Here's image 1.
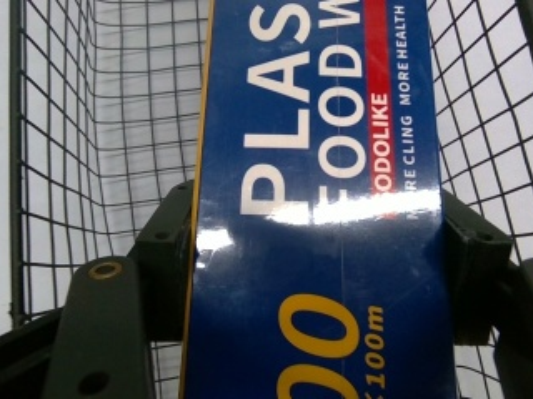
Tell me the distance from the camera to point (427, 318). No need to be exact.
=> From the lens, point (427, 318) is about 7 cm away.
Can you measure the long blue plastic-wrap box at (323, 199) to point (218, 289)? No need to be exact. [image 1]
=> Point (218, 289) lies at a distance from the long blue plastic-wrap box at (323, 199) of about 3 cm.
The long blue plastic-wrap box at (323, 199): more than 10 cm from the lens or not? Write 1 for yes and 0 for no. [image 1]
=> 0
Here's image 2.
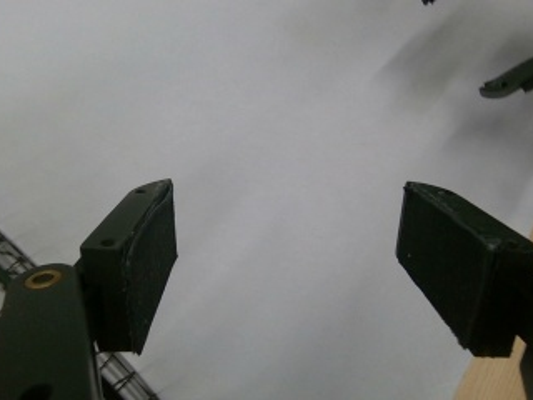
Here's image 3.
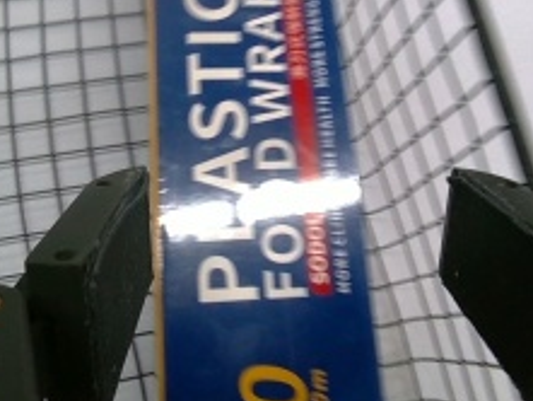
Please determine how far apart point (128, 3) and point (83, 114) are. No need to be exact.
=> Going straight from point (128, 3) to point (83, 114) covers 5 cm.
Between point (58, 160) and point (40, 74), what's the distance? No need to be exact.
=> distance from point (58, 160) to point (40, 74) is roughly 4 cm
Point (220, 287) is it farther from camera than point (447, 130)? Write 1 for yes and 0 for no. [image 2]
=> 0
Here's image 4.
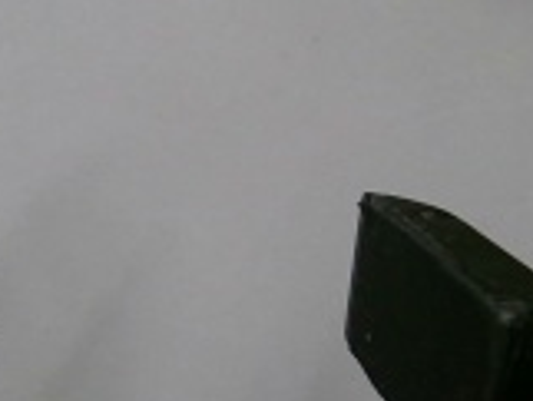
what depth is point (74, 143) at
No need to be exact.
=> Looking through the camera, point (74, 143) is about 19 cm away.
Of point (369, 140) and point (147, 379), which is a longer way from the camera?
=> Of the two, point (369, 140) and point (147, 379), the farther is point (369, 140).
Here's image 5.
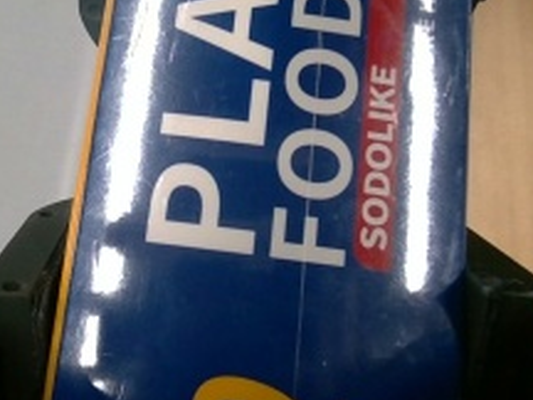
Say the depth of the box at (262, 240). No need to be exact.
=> Measured from the camera, the box at (262, 240) is 7 cm away.
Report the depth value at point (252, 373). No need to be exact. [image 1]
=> The camera depth at point (252, 373) is 7 cm.
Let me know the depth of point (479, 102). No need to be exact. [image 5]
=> The distance between the camera and point (479, 102) comes out to 23 cm.
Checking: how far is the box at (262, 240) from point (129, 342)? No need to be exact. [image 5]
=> The box at (262, 240) and point (129, 342) are 2 cm apart.
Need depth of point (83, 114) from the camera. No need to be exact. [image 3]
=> The distance from the camera to point (83, 114) is 19 cm.
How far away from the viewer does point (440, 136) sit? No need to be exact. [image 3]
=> From the lens, point (440, 136) is about 21 cm away.
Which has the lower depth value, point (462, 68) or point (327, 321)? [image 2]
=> Looking at point (462, 68) and point (327, 321), the camera sits closer to point (327, 321).
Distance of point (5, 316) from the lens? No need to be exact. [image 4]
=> Relative to the camera, point (5, 316) sits at a depth of 16 cm.
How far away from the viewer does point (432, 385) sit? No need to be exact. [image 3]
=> Point (432, 385) has a depth from the camera of 19 cm.
